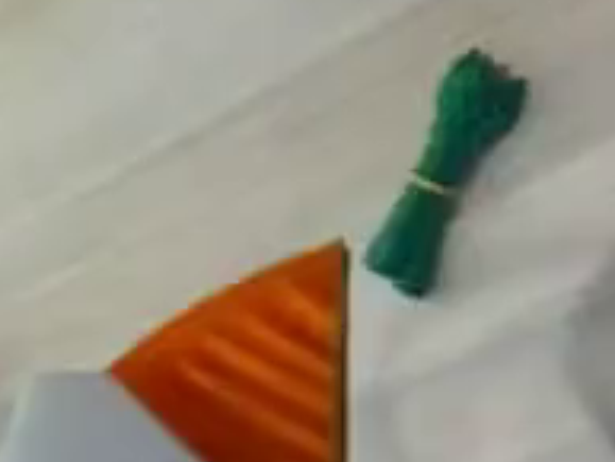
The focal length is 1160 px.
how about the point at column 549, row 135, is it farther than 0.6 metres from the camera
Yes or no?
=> no
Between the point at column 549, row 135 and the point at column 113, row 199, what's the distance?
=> approx. 0.211 metres
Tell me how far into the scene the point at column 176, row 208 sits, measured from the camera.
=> approx. 0.535 metres
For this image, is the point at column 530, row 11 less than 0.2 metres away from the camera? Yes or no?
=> no
